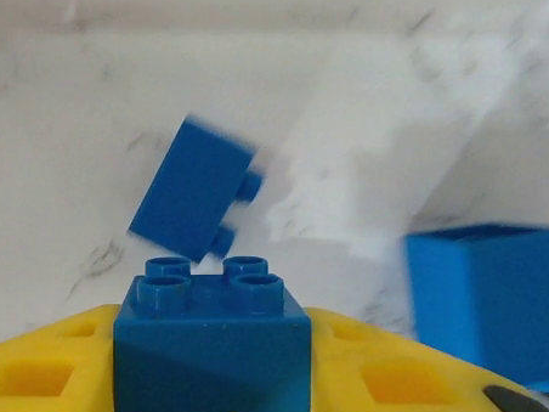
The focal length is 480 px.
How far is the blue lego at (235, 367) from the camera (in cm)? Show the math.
Physical span: about 3.2 cm
Opposite edges: (114, 367), (310, 367)
Span in pixels = 310 - 114 = 196 px
Depth = focal length * physical span / span in pixels = 480 * 3.2 / 196 = 7.8 cm
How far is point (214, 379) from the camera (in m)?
0.08
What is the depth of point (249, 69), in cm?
14.7
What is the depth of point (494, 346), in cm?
11.9
